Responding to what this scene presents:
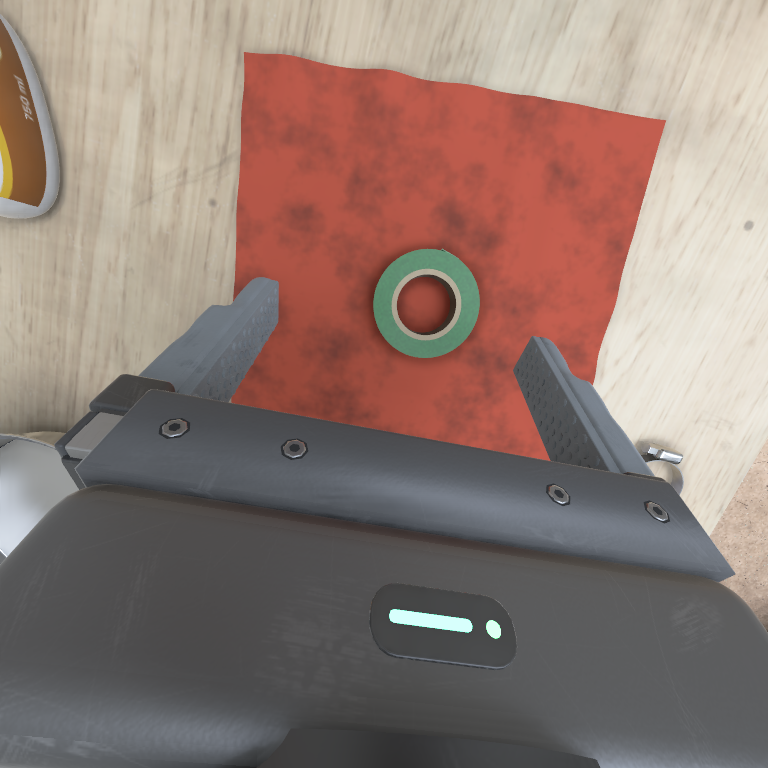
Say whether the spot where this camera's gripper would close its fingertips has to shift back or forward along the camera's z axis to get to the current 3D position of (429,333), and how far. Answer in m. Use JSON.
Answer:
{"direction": "forward", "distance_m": 0.058}

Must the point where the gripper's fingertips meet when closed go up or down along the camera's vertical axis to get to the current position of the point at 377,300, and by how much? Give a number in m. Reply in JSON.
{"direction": "up", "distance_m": 0.024}

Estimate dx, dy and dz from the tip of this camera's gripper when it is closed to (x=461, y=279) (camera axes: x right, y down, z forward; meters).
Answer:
(0.035, -0.035, 0.043)

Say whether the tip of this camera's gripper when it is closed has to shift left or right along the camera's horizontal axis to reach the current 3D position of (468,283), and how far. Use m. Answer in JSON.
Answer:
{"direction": "right", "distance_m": 0.040}

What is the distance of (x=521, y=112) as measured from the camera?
189 millimetres

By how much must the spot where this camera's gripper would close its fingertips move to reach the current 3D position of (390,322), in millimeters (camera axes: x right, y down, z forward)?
(-5, -12, 49)

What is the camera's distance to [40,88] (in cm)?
18.6

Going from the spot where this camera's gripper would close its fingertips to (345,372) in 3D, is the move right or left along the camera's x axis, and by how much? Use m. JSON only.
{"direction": "left", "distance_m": 0.035}

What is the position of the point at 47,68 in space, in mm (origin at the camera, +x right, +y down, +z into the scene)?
(-187, -176, 187)

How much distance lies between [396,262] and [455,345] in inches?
2.33

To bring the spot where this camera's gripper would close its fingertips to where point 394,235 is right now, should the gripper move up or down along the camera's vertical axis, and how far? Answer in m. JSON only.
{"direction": "up", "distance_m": 0.066}

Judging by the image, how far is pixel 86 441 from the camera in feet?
0.211

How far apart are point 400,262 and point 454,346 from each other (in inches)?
2.29

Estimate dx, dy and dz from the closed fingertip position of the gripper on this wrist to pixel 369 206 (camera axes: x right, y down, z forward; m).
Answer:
(-0.018, -0.081, 0.051)

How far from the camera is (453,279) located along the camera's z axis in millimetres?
193

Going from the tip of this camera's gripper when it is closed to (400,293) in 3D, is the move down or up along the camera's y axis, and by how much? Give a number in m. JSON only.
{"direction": "up", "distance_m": 0.033}

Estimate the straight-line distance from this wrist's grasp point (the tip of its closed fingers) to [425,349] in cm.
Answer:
5.5

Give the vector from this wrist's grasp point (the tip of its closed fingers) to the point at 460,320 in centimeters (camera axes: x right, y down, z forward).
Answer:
(3.6, -1.3, 4.8)

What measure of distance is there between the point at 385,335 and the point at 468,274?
0.059m

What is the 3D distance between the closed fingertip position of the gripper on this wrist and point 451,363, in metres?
0.082
